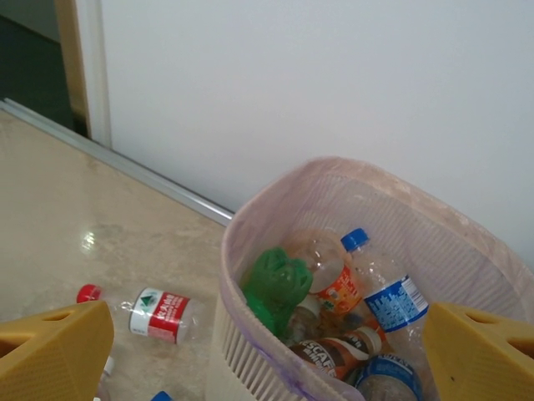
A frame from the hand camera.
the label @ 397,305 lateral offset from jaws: Right by 5.4 inches
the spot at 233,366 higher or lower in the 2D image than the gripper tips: Lower
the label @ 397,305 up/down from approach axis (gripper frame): Down by 7.2 inches
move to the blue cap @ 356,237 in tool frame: Right by 4.1 inches, down by 5.6 inches and forward by 10.1 inches
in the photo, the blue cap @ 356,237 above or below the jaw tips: Above
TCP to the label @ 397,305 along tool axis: 7.5 inches
